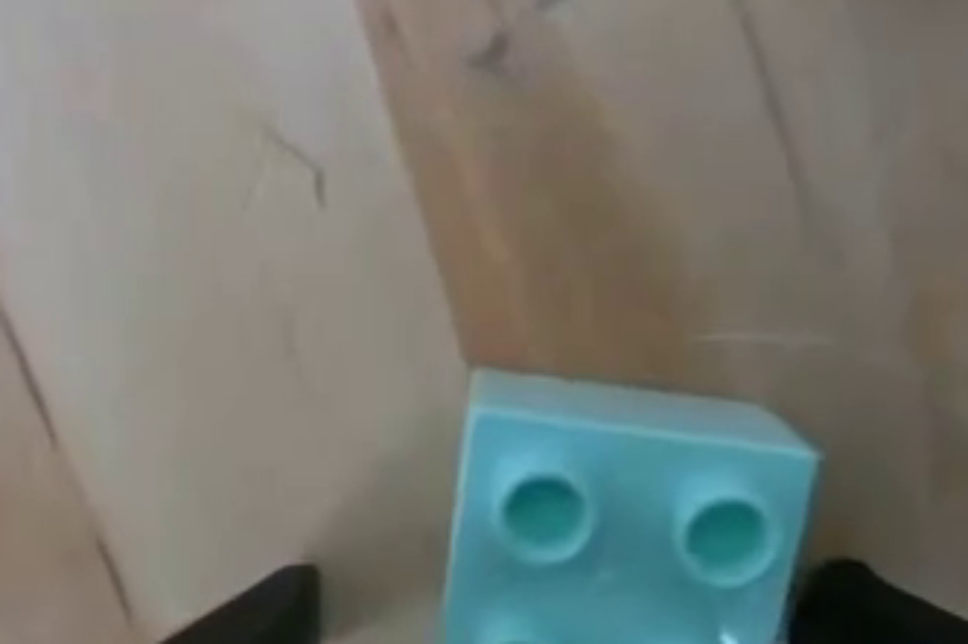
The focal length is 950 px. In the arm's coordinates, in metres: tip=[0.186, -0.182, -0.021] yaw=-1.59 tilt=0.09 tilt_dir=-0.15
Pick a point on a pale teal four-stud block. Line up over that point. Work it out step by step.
Pale teal four-stud block: pixel (622, 566)
Going straight down, the gripper lands at: (564, 598)
Gap right in the image ≈ 0.003 m
Gap up in the image ≈ 0.015 m
Image right, in the arm's axes = (cos(yaw), sin(yaw)) = (cos(-1.59), sin(-1.59)) = (-0.019, -1.000)
Image up, in the arm's axes = (-sin(yaw), cos(yaw)) = (1.000, -0.019)
Move = gap right · image right + gap up · image up = 0.003 · (-0.019, -1.000) + 0.015 · (1.000, -0.019) = (0.015, -0.003) m
Target = tip + move = (0.186, -0.182) + (0.015, -0.003) = (0.201, -0.185) m
Distance to move = √(0.015² + (-0.003)²) = 0.015 m
Lined up before moving (within 0.02 m)? 0.015 < 0.02, so yes
